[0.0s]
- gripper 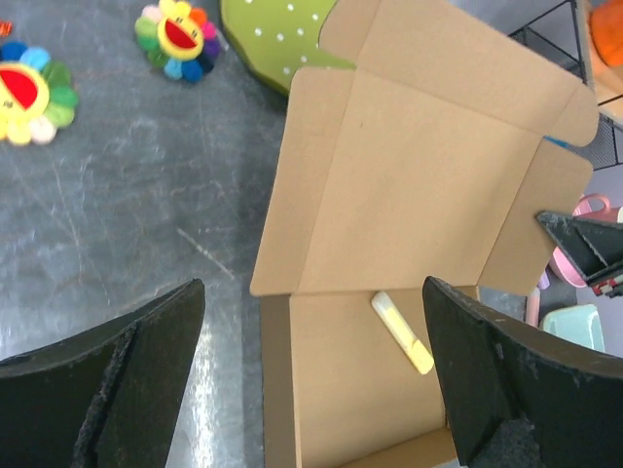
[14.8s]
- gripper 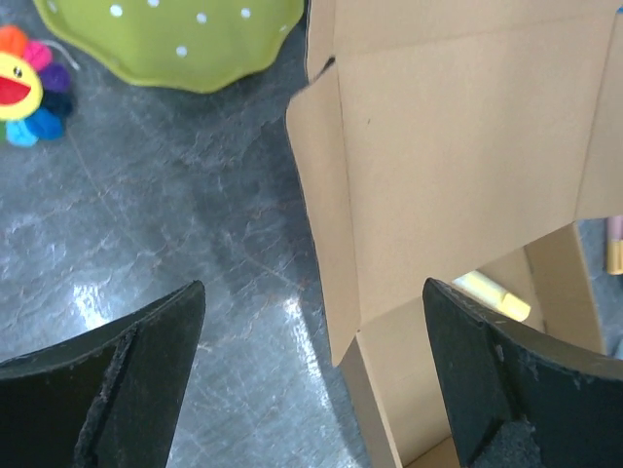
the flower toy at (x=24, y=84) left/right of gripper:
left
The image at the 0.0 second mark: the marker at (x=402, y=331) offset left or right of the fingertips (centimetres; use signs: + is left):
-10.1
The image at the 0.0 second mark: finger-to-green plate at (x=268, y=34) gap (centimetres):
34.2
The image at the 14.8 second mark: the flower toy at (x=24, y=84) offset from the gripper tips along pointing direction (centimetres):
13.8
